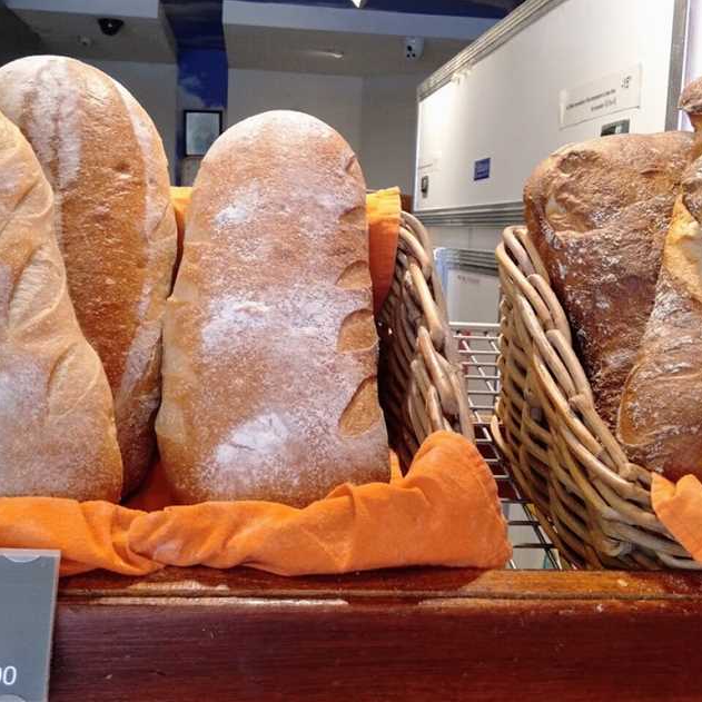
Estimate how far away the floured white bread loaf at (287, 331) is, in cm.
74.3
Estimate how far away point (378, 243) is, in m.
0.936
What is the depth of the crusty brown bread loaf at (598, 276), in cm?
86.2
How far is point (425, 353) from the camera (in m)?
0.862
